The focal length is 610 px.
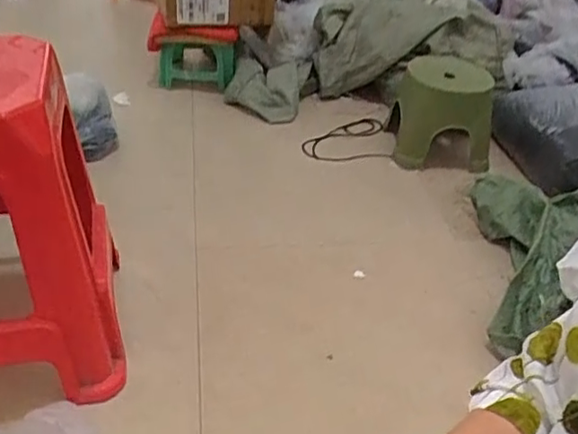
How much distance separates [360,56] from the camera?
2052mm

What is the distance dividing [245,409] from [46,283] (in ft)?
1.299

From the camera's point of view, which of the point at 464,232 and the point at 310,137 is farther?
the point at 310,137

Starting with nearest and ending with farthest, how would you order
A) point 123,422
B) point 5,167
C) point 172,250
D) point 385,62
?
point 5,167 < point 123,422 < point 172,250 < point 385,62

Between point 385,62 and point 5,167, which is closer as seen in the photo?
point 5,167

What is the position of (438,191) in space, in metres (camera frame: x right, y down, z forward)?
(0.401, -0.069, 1.627)

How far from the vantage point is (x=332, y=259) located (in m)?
1.390

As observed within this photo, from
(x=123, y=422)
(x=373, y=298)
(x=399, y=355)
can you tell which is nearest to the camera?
(x=123, y=422)

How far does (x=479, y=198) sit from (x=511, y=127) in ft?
1.343

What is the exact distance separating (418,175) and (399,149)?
4.82 inches

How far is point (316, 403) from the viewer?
3.501ft

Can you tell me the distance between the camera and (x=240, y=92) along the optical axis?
1.925 meters

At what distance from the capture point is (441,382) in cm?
110.5

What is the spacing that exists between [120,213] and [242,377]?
0.572 meters

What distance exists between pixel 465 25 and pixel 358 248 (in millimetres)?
991

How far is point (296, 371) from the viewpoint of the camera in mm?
1115

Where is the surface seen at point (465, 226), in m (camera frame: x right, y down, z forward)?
(0.437, 0.023, 1.502)

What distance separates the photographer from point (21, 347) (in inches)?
35.37

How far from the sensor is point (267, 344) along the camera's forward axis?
45.67 inches

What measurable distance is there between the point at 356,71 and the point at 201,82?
20.86 inches

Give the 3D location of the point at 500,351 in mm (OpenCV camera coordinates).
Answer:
(390, 249, 1119)

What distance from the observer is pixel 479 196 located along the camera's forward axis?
143.3cm

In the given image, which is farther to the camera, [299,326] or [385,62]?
[385,62]
